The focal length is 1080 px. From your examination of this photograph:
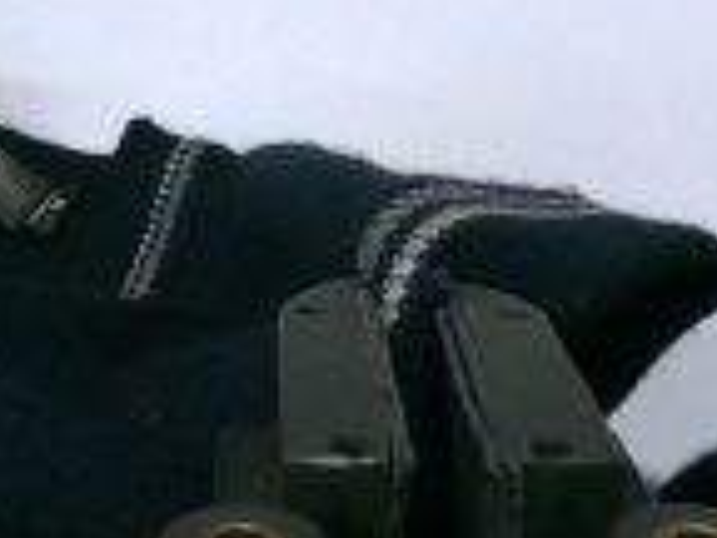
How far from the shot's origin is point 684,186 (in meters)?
0.289

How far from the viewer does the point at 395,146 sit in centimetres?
31.4

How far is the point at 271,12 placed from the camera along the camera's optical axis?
0.370m

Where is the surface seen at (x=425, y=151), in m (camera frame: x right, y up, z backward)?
(0.019, 0.033, -0.311)

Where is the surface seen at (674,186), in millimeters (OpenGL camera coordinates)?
(83, 22, -290)

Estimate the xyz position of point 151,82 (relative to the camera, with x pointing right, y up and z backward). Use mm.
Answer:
(-68, 61, -352)

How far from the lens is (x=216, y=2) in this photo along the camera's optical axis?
37.9 cm

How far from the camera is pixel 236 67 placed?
35.1 cm

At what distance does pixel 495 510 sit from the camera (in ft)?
0.270

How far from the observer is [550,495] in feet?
0.264

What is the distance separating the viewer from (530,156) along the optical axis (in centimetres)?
30.5

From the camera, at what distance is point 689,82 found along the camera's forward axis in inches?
12.46
